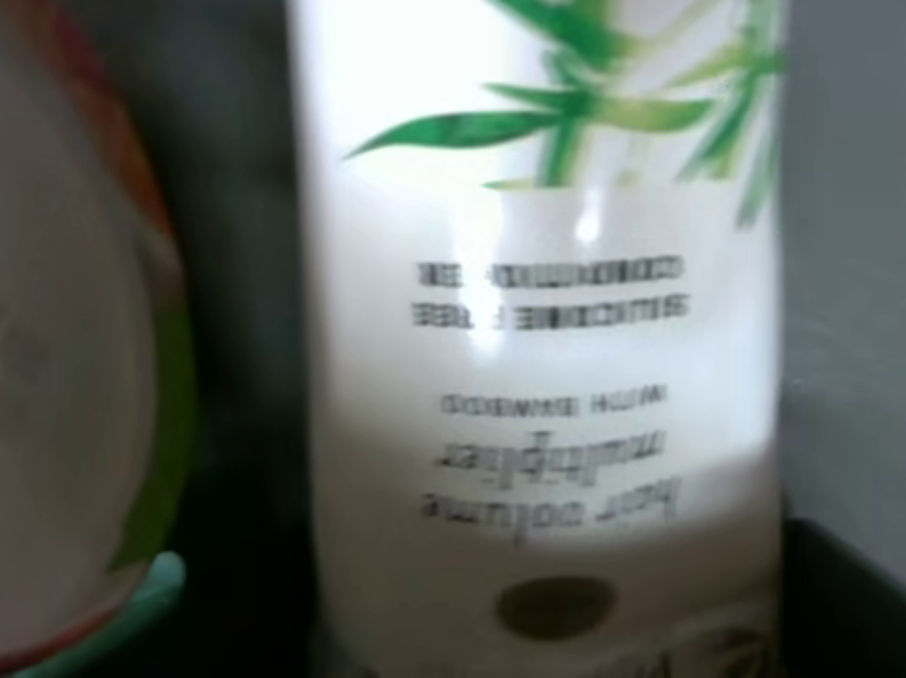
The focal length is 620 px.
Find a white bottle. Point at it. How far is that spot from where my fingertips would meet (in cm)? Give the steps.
Where the fingertips would meet: pixel (528, 555), depth ≈ 9.5 cm
White bottle: pixel (543, 334), depth ≈ 6.8 cm
Forward = object depth - fingertip depth = 6.8 - 9.5 = -2.7 cm
Right of the fingertips ≈ 0.2 cm
Down from the fingertips ≈ -3.4 cm
Straight-line distance = √(forward² + right² + down²) = √((-2.7)² + 0.2² + (-3.4)²) = 4.3 cm
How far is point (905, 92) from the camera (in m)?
0.101
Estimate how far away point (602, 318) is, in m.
0.068
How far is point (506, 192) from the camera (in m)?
0.065
